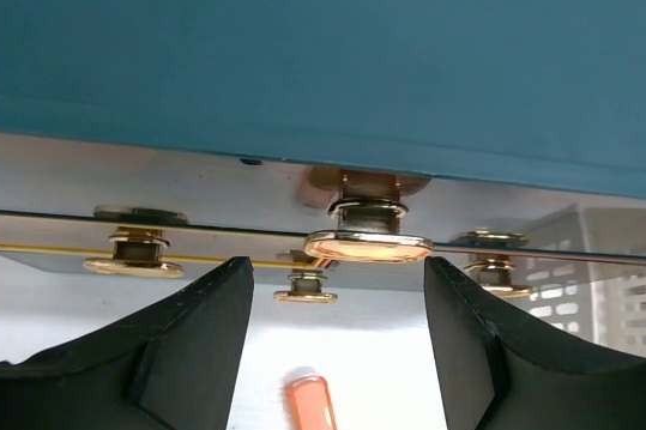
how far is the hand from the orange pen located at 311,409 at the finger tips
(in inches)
7.3

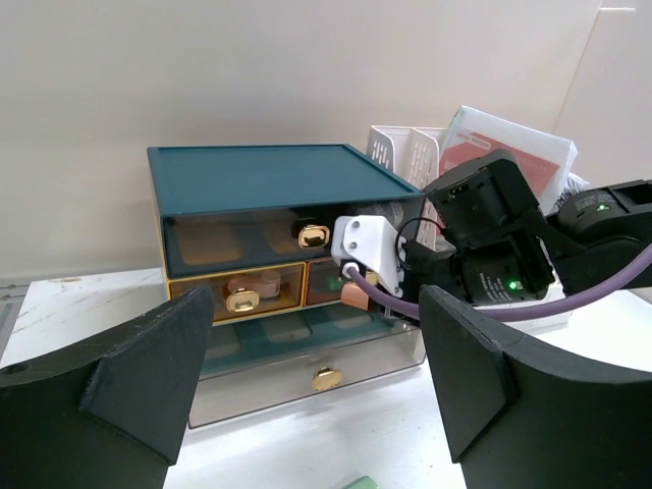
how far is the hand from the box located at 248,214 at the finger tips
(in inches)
11.4

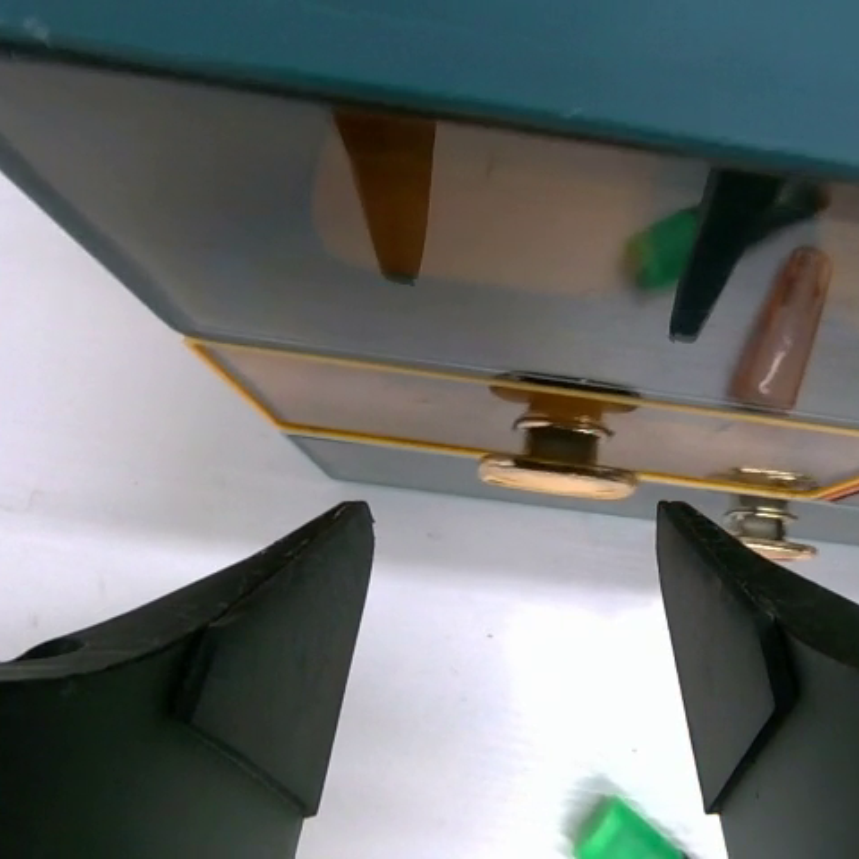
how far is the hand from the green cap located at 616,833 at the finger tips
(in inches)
6.5

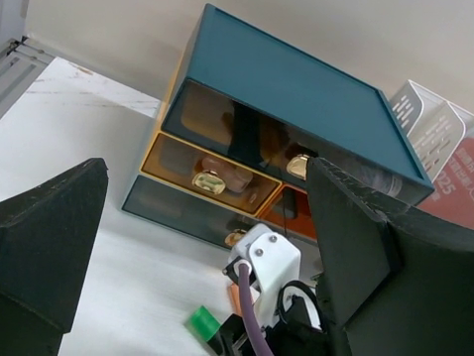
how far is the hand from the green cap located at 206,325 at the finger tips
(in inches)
14.2

